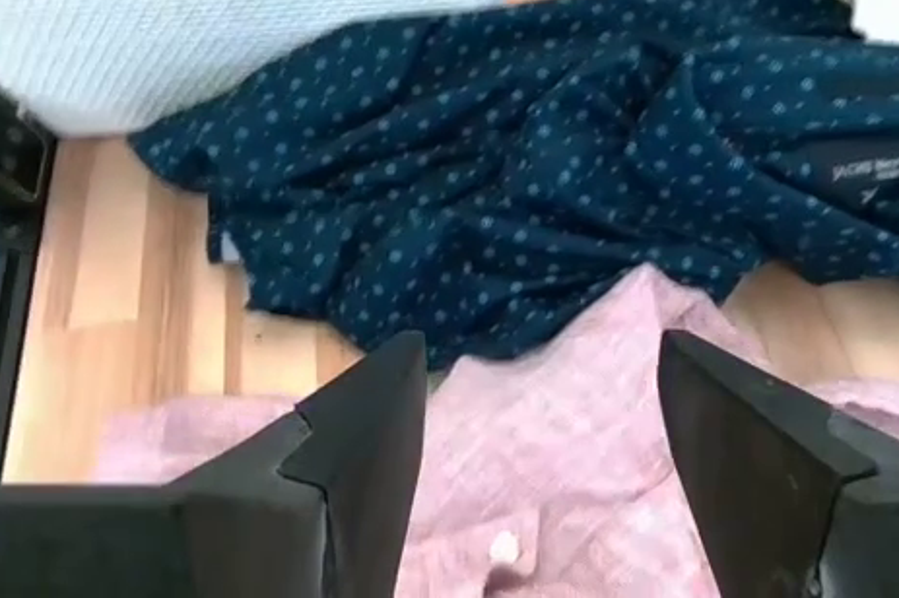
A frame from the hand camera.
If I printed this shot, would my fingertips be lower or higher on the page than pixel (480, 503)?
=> higher
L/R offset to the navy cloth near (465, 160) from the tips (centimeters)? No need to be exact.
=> 2 cm left
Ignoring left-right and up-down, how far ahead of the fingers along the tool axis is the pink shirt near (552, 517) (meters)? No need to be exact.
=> 0.05 m
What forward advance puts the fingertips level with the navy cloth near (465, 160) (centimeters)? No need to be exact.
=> 21 cm
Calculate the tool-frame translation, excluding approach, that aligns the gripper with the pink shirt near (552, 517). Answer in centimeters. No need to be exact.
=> 1 cm right; 8 cm down
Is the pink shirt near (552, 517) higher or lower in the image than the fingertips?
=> lower
